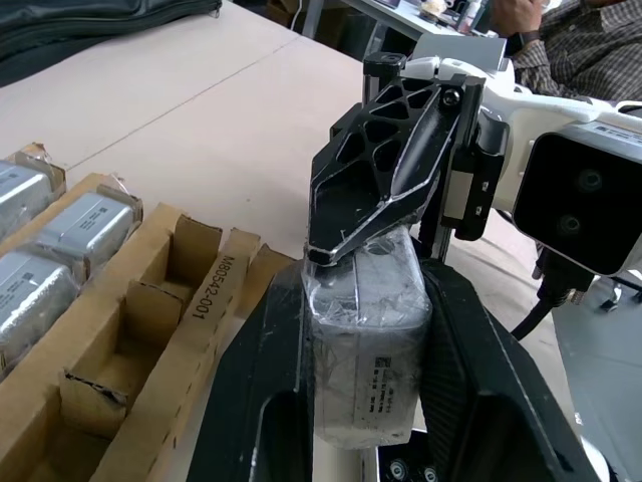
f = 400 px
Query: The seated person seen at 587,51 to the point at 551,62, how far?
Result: ~7.0 cm
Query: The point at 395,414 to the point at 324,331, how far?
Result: ~2.8 cm
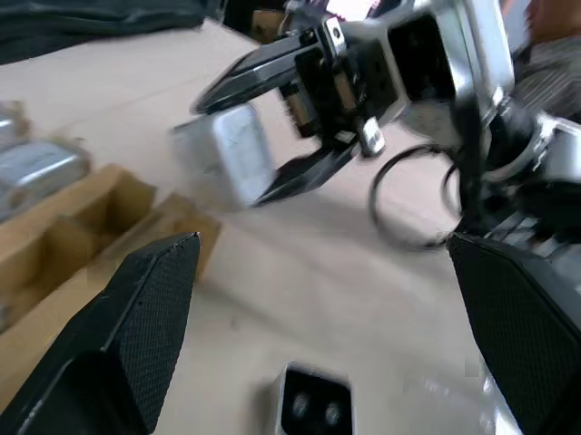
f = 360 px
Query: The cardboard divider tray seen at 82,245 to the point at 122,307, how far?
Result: ~13.0 cm
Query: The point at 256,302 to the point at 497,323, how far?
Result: ~17.5 cm
